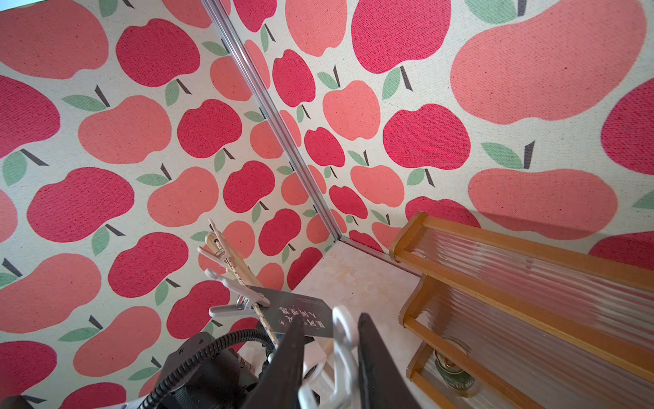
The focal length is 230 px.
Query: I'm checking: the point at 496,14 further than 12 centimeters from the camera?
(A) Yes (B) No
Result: A
